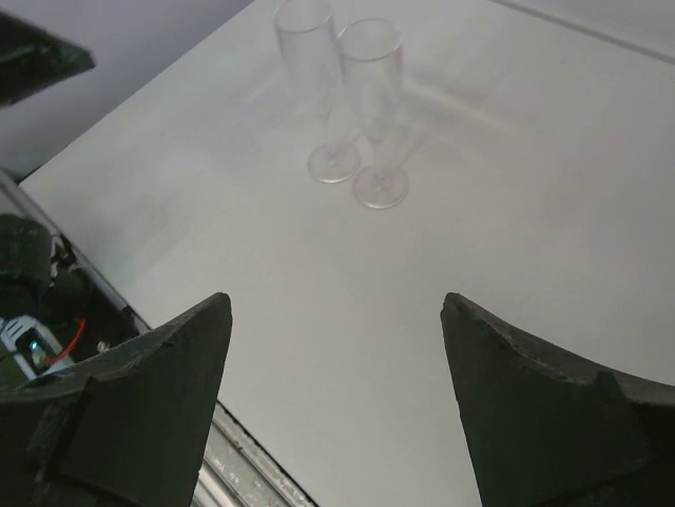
1. Depth comparison between the spot at pixel (422, 476) and the spot at pixel (110, 207): which is farther? Reply in plain English.
I'd go with the spot at pixel (110, 207).
2. Less than 800 mm from the camera: is that where the spot at pixel (638, 40) is? (yes/no)
yes
3. What's the distance from my viewpoint to the spot at pixel (431, 452)? Reply in plain English.
Its depth is about 385 mm.
4. Can you tell how far the spot at pixel (278, 299) is from the camera? Reply in plain English.
Roughly 474 mm from the viewpoint.
5. What is the depth value of the spot at pixel (312, 426)? Reply in plain English.
Roughly 409 mm.
6. How far is the spot at pixel (431, 452) away from the spot at pixel (110, 207)? Reply in plain English.
I get 511 mm.
